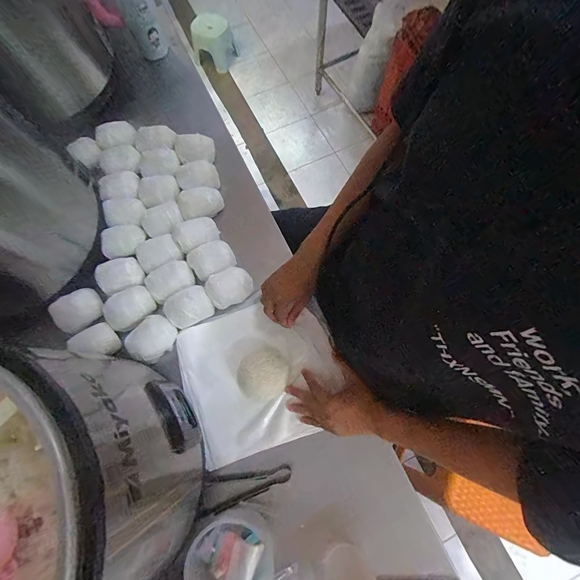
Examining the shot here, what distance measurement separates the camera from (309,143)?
1.67m

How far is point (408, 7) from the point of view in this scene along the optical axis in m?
1.09

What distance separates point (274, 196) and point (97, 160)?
3.371ft

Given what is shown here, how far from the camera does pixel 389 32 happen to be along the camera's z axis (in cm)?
124.5

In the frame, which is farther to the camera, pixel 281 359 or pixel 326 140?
pixel 326 140

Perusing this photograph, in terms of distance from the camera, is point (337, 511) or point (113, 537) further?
point (337, 511)

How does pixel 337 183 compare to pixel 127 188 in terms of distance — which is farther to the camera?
pixel 337 183

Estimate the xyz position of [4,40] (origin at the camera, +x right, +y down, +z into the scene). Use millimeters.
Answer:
(-571, -498, 604)

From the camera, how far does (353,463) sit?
1.776ft

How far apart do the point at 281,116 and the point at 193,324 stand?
1.53 m

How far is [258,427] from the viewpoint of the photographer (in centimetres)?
54.3

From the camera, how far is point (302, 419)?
1.772ft

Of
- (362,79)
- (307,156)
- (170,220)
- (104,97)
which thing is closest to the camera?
(170,220)

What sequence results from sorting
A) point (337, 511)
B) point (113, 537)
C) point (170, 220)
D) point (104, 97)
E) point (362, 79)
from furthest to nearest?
point (362, 79), point (104, 97), point (170, 220), point (337, 511), point (113, 537)

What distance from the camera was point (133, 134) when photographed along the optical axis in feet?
2.32

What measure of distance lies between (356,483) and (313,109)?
1833 mm

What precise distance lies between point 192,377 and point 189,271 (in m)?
0.21

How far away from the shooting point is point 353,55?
60.56 inches

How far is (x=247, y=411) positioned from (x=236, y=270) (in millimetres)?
268

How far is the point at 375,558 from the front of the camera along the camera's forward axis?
0.48 meters

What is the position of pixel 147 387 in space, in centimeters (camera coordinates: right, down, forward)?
(-20.5, 14.0, 43.5)

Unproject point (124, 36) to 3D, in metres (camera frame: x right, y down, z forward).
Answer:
(-0.382, -0.586, 0.699)

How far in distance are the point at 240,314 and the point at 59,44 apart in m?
0.65
